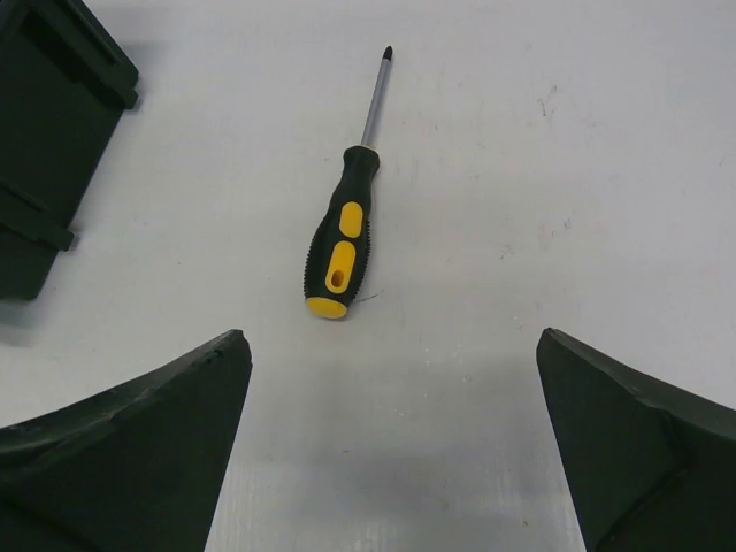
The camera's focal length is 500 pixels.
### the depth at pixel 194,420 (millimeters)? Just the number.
110

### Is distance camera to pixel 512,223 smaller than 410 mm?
Yep.

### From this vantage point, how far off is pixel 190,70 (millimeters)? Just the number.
300

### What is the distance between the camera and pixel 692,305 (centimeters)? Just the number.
19.9

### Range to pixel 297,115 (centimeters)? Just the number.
27.3

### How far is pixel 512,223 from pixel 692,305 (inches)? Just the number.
3.3

